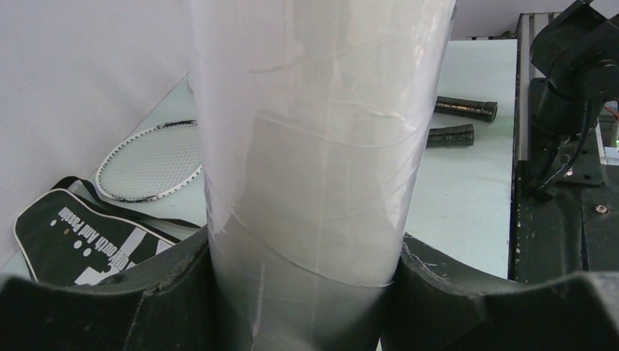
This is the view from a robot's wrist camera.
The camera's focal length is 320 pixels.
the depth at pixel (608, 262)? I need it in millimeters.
310 mm
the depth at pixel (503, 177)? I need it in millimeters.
404 mm
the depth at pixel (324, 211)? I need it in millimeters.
66 mm
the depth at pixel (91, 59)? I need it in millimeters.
623 mm
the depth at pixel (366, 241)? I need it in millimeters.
73 mm
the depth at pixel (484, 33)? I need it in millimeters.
660 mm
